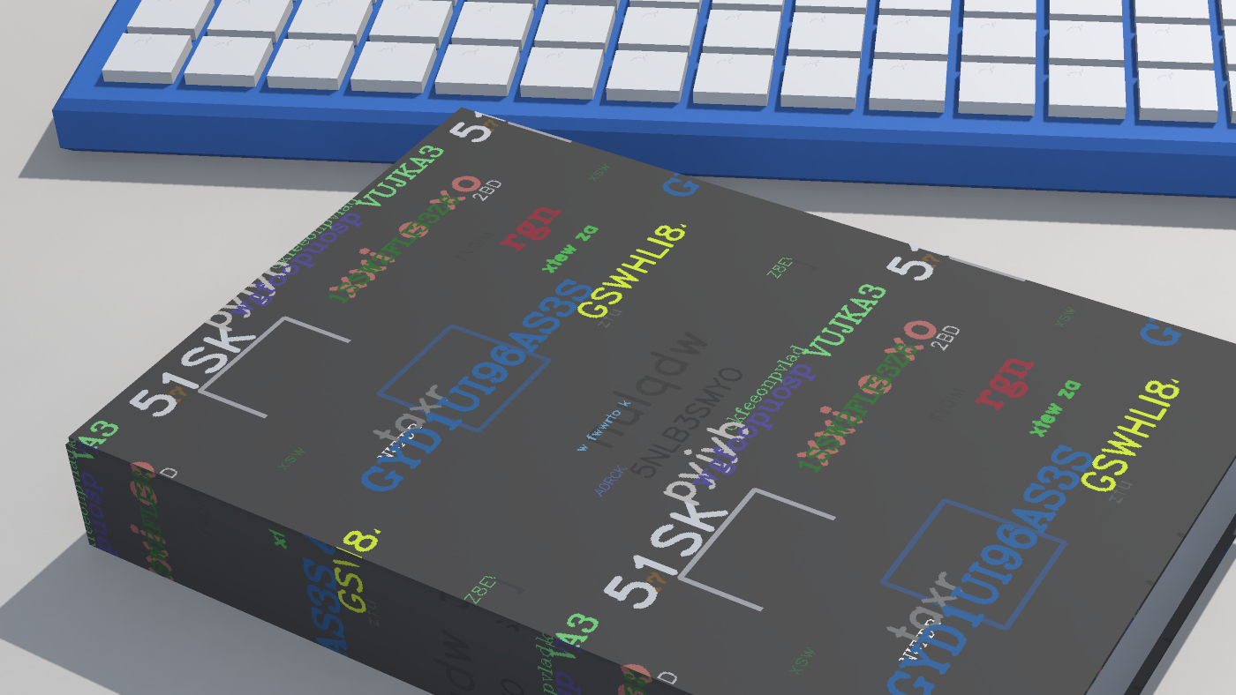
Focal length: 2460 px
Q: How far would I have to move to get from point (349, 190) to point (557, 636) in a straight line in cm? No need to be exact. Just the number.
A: 17
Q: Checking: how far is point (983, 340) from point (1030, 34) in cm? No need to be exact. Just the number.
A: 12
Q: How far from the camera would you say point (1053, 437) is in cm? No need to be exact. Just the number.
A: 42
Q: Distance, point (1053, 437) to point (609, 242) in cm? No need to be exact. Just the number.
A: 10
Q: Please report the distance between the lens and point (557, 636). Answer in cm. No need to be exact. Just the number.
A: 39
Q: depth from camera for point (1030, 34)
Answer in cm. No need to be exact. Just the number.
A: 54
